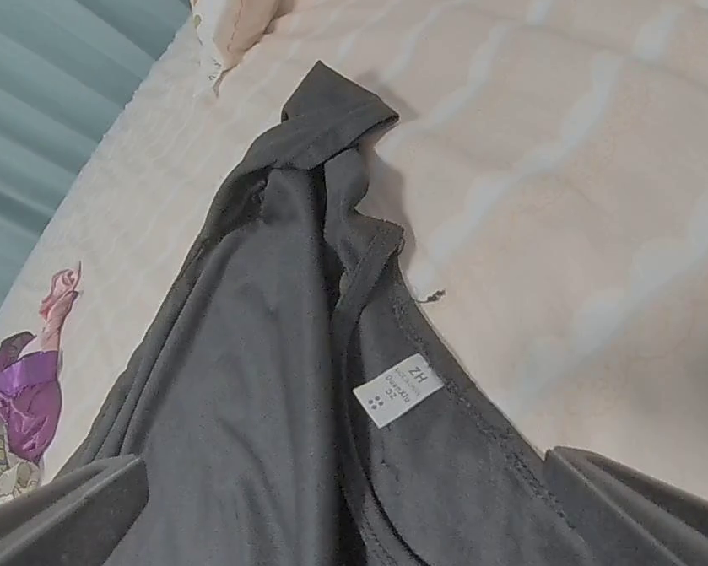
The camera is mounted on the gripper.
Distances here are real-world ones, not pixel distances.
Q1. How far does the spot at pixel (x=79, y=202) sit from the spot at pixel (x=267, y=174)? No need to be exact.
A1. Close to 88 centimeters.

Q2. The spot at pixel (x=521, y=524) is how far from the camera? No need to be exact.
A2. I'd estimate 13 centimeters.

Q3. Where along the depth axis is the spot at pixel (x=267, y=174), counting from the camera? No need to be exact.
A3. Maybe 27 centimeters.

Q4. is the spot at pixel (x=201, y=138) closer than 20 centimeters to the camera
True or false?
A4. False.

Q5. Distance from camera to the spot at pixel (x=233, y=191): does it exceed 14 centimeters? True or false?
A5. True.

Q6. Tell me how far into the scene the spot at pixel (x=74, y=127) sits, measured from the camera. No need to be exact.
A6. 135 centimeters.

